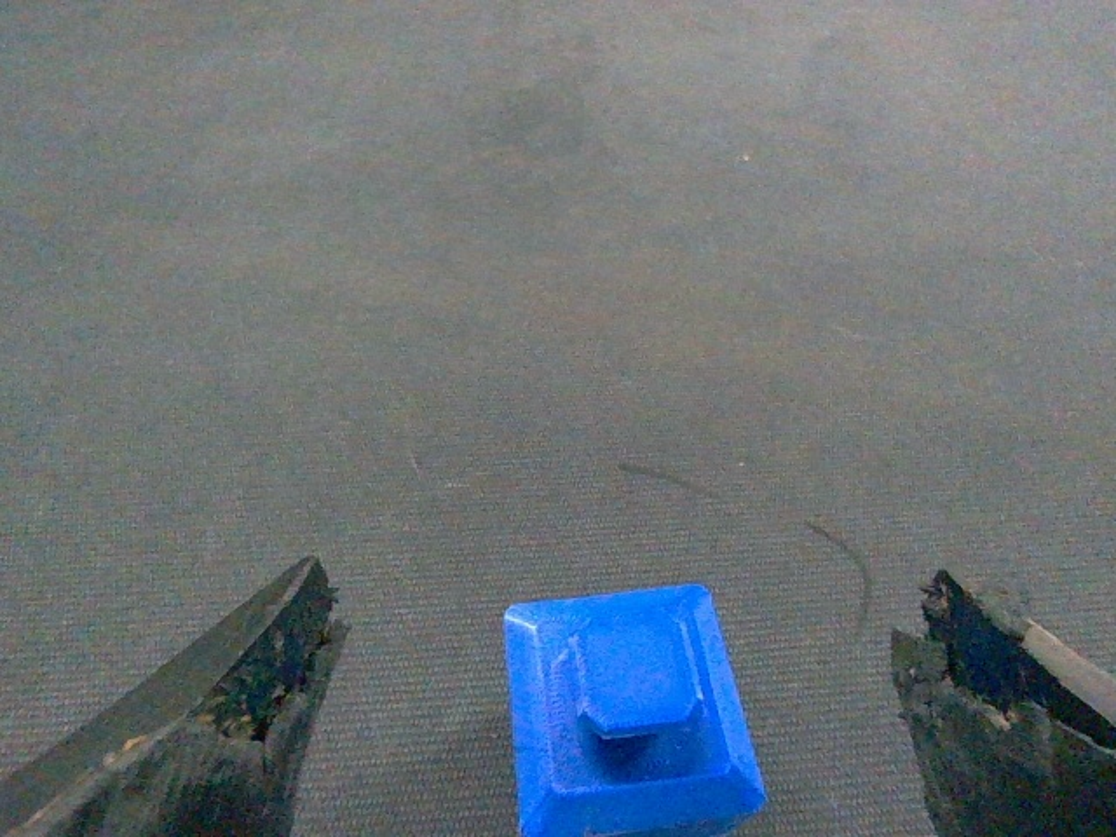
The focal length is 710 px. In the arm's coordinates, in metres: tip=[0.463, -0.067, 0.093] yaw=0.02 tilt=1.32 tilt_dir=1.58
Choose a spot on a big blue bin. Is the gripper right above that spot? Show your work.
Big blue bin: pixel (630, 728)
Where the gripper would land: (623, 694)
Error right in the picture ≈ 0.001 m
Error up in the picture ≈ -0.005 m
Picture right, in the arm's axes = (cos(yaw), sin(yaw)) = (cos(0.02), sin(0.02)) = (1.000, 0.020)
Picture up, in the arm's axes = (-sin(yaw), cos(yaw)) = (-0.020, 1.000)
Move = error right × picture right + error up × picture up = 0.001 × (1.000, 0.020) + (-0.005) × (-0.020, 1.000) = (0.001, -0.005) m
Target = tip + move = (0.463, -0.067) + (0.001, -0.005) = (0.464, -0.072) m
Distance to move = √(0.001² + (-0.005)²) = 0.005 m
Lined up (within 0.02 m)? 0.005 < 0.02, so yes
